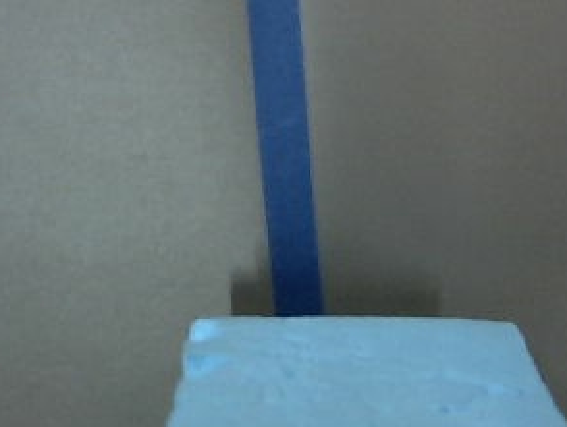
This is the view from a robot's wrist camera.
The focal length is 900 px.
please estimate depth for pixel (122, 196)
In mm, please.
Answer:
183 millimeters
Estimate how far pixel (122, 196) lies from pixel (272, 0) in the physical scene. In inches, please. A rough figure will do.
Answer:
2 inches
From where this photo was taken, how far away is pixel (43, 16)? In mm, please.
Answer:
174 millimeters
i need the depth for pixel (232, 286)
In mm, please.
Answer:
187 millimeters
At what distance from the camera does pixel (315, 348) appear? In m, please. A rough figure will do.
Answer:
0.15 meters
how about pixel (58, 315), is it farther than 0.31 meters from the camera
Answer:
no
